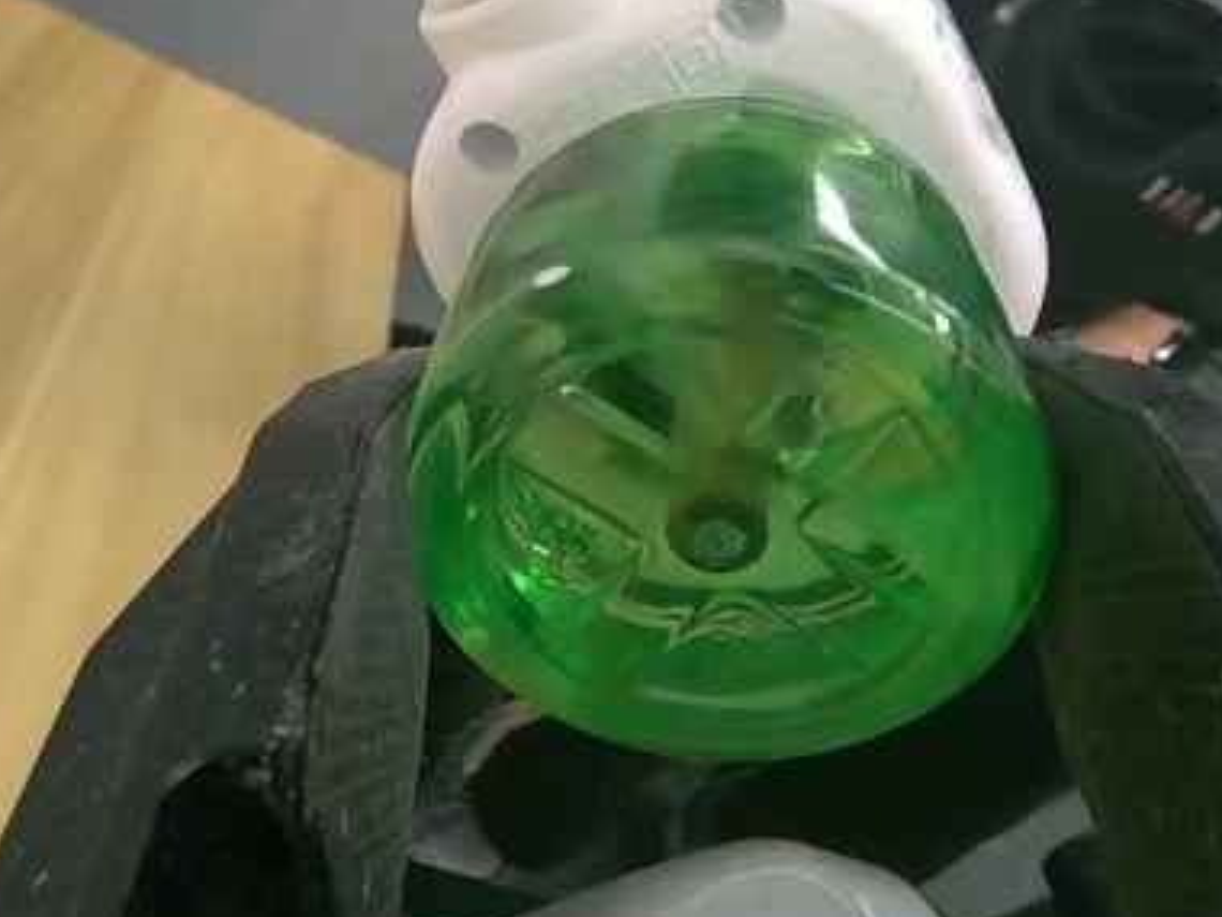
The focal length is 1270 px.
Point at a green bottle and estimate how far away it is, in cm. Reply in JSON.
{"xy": [734, 487], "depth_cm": 8.4}
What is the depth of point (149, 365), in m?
0.360
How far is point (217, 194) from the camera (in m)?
0.442
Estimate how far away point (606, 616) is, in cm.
8.9
